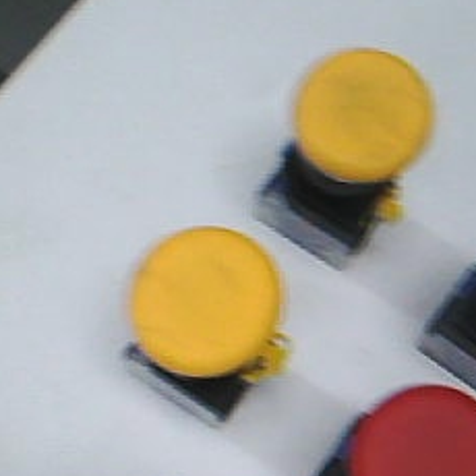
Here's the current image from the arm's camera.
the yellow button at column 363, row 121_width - 3.5 cm
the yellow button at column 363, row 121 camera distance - 26.2 cm
